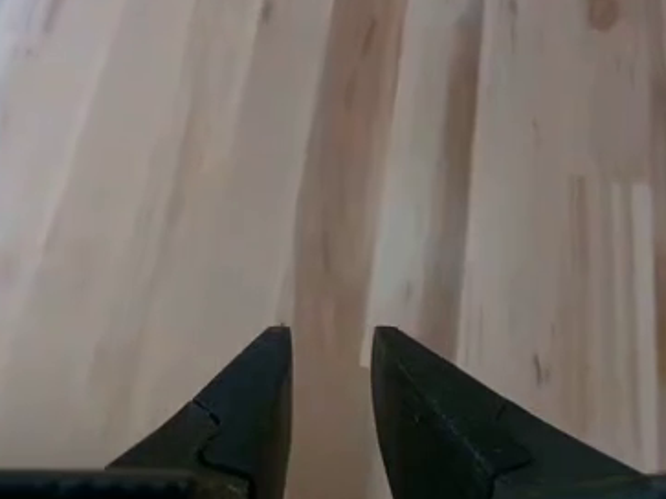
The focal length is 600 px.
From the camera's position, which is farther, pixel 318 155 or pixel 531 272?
pixel 318 155

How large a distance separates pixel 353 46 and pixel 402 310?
160mm

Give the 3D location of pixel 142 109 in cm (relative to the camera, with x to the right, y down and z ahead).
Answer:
(-11.3, -8.3, 34.2)

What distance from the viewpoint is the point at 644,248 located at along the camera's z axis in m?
0.300

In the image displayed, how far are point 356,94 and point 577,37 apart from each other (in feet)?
0.418

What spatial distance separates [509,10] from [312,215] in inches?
6.71

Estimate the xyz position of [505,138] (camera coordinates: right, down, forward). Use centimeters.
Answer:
(9.1, -5.9, 32.4)

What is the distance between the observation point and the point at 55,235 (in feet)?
1.037

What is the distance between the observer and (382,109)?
1.097 ft

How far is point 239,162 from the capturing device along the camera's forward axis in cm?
32.7

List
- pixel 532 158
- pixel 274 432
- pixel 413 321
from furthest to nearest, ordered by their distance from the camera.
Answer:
pixel 532 158
pixel 413 321
pixel 274 432

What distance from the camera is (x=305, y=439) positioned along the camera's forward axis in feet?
0.901

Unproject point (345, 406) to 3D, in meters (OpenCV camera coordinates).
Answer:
(0.005, 0.073, 0.279)

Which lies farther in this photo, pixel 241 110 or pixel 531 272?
pixel 241 110

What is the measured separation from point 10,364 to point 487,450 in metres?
0.293

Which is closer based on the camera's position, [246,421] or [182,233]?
[246,421]

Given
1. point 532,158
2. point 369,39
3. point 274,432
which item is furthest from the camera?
point 369,39

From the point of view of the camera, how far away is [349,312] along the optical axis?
0.967 feet

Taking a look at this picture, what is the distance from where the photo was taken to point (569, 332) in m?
0.287

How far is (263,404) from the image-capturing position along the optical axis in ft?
0.239

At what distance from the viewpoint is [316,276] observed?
11.89 inches

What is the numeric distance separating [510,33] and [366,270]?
165 mm

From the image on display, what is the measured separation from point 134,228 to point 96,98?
0.302 feet
